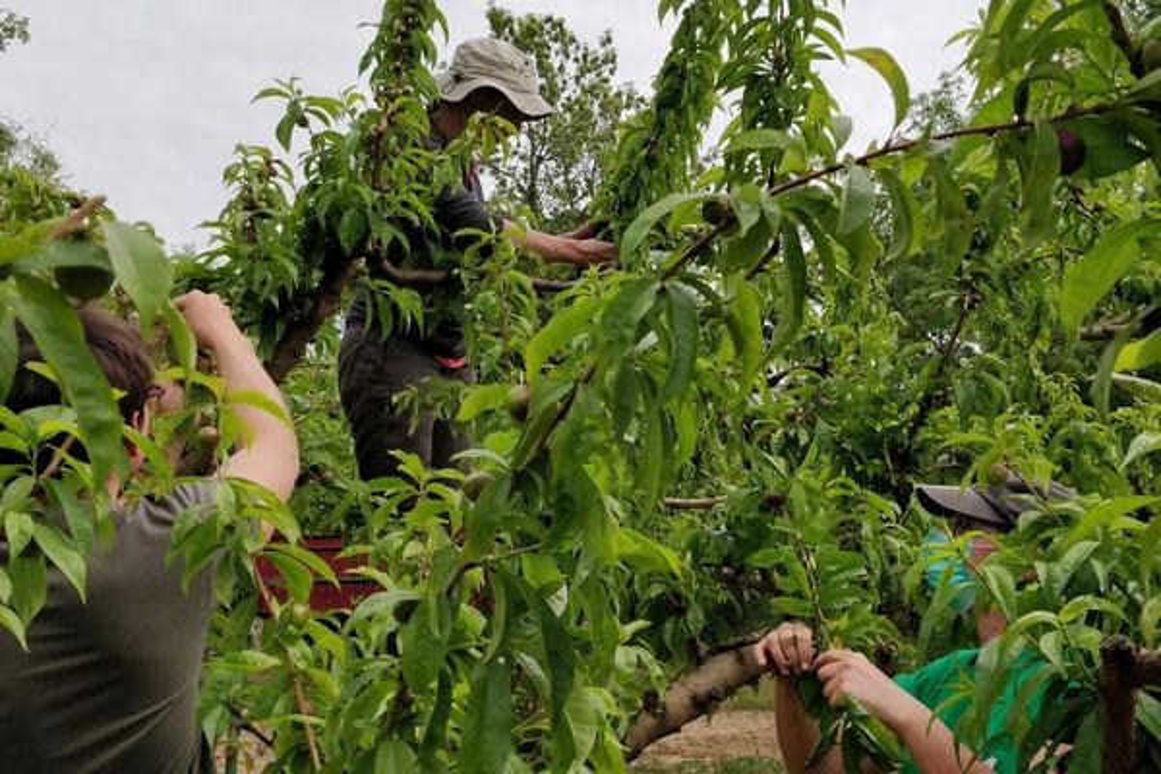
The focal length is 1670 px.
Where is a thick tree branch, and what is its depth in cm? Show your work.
Location: (449, 277)
Edge pixels: (380, 269), (573, 285)
Size in pixels = sqrt((573 - 380)^2 + (285 - 269)^2) = 194 px
Physical size ≈ 43.5 cm
Distance from the camera = focal length * physical size / size in pixels = 1670 * 43.5 / 194 = 374.5 cm
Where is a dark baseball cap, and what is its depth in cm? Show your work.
Location: (989, 500)
Edge pixels: (920, 502), (1074, 496)
Size in pixels = sqrt((1074 - 920)^2 + (502 - 496)^2) = 154 px
Physical size ≈ 31.0 cm
Distance from the camera = focal length * physical size / size in pixels = 1670 * 31.0 / 154 = 336.2 cm
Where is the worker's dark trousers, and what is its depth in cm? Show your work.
Location: (378, 411)
Edge pixels: (360, 327), (426, 465)
Size in pixels = sqrt((426 - 360)^2 + (465 - 327)^2) = 153 px
Physical size ≈ 36.3 cm
Distance from the camera = focal length * physical size / size in pixels = 1670 * 36.3 / 153 = 396.2 cm
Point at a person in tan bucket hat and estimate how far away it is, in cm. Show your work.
Location: (444, 248)
Edge pixels: (374, 476), (517, 51)
Size in pixels = sqrt((517 - 374)^2 + (476 - 51)^2) = 448 px
Physical size ≈ 107.6 cm
Distance from the camera = focal length * physical size / size in pixels = 1670 * 107.6 / 448 = 401.1 cm
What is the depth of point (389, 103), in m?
3.58
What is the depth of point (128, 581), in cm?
241.3
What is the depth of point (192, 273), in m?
3.51
